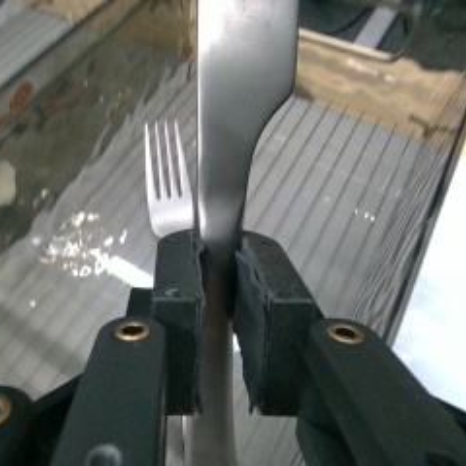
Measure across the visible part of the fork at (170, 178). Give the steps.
Real span ≈ 2.3 cm
Edge pixels: (145, 180), (186, 177)
Apparent span = √((186 − 145)² + (180 − 177)²) = 41 px
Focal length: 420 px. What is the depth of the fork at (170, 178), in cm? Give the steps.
Depth = focal length × real span / apparent span = 420 × 2.3 / 41 = 23.6 cm
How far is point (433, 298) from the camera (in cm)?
19.4
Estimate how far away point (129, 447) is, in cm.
4.7
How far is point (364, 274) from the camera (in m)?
0.203
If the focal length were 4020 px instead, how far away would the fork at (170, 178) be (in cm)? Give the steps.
Depth = focal length × real span / apparent span = 4020 × 2.3 / 41 = 225.5 cm
